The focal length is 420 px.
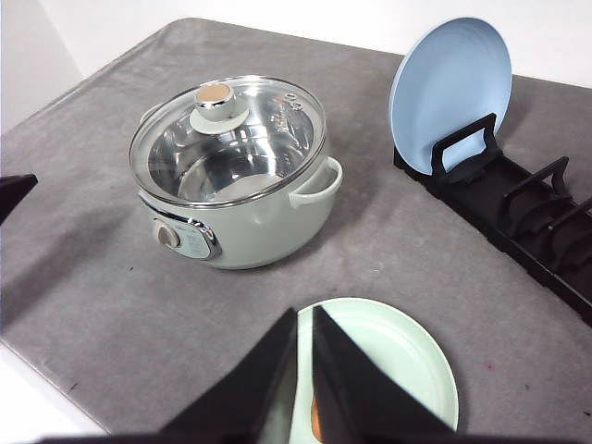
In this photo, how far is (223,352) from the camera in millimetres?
471

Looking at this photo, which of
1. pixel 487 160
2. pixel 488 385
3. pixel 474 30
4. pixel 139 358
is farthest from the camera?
pixel 487 160

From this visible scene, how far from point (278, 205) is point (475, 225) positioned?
0.866 feet

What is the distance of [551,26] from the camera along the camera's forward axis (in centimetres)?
66.8

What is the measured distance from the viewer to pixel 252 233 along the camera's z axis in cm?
46.3

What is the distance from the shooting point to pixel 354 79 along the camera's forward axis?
79.5 centimetres

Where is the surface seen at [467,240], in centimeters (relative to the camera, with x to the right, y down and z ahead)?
(20.7, 2.6, 53.2)

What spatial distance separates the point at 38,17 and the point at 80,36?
13.5 cm

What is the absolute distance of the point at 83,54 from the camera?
1432 mm

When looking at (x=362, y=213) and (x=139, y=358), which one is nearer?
(x=139, y=358)

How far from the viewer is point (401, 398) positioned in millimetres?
69

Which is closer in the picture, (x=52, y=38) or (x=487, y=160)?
(x=487, y=160)

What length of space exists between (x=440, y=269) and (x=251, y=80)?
0.346m

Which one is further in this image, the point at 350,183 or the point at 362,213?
the point at 350,183

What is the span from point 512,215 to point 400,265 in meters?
0.156

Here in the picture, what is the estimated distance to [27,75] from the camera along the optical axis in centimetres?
136.8

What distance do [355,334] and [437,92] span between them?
1.102 feet

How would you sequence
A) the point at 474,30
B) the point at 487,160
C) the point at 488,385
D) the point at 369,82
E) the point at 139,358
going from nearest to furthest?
the point at 488,385
the point at 139,358
the point at 474,30
the point at 487,160
the point at 369,82

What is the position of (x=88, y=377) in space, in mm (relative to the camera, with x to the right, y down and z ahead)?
(-241, 176, 470)

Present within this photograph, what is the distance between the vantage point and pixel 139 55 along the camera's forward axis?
95.2cm

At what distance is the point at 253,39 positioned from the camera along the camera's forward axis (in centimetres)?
94.5

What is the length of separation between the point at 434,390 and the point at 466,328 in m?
0.084

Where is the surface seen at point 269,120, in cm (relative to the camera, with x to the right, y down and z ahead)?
(-4.7, -13.7, 57.2)
